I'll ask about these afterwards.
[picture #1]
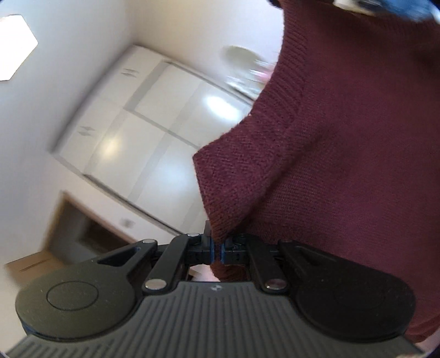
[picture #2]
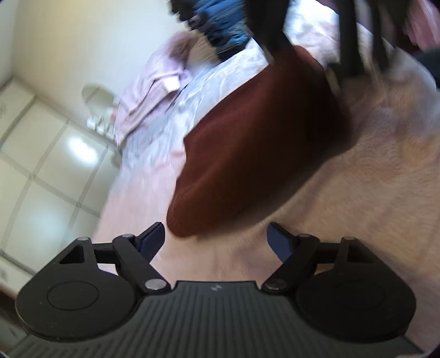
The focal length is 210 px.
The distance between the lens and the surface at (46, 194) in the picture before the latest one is 1.76 meters.
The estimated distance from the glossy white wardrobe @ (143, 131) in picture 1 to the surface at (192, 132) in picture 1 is 0.52 meters.
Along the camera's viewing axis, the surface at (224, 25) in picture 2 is 0.57 meters out.
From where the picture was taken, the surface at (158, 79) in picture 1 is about 2.09 meters away.
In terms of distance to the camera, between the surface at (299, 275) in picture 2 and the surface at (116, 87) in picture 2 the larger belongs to the surface at (116, 87) in picture 2.
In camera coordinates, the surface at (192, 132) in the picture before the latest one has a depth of 2.09 meters.
